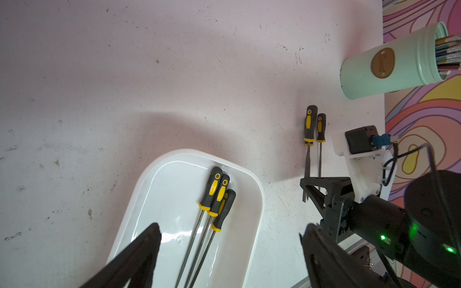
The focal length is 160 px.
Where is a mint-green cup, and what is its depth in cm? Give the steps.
Position in the image: (389, 65)
Edge pixels: (390, 42), (402, 89)
Size in pixels = sqrt((402 - 390)**2 + (89 - 42)**2) = 49 px
Actual size ~ 9.6 cm
Depth = focal length * actual size / size in pixels = 160 * 9.6 / 49 = 31.3 cm
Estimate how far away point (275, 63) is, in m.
0.318
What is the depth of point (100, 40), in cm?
19.2
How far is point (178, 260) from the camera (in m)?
0.233
